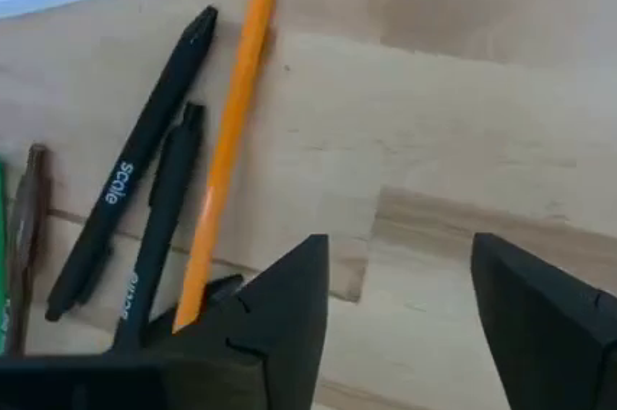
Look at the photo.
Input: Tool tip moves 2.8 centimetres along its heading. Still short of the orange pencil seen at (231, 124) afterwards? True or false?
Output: True.
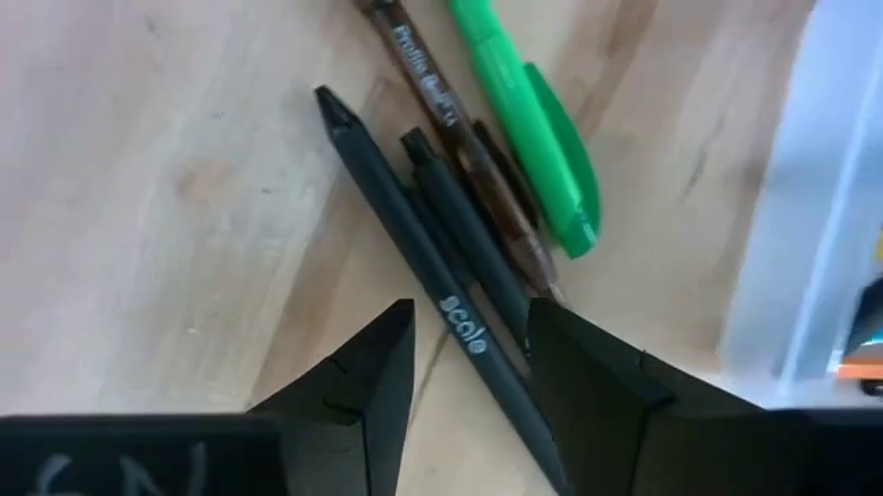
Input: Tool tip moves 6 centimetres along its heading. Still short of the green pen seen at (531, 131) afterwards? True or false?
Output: False.
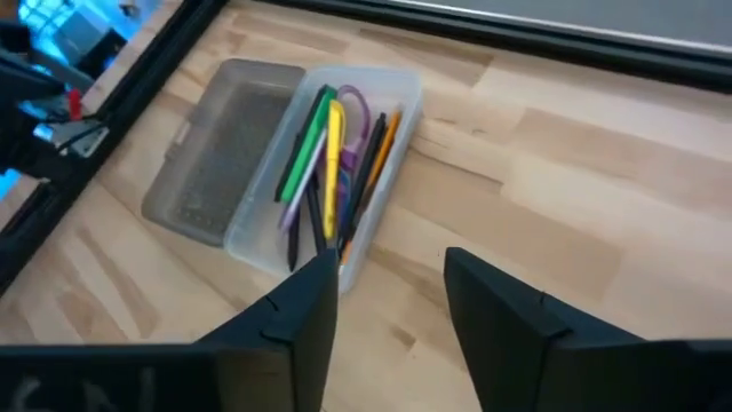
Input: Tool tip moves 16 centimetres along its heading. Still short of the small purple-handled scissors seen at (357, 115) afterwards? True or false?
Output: True.
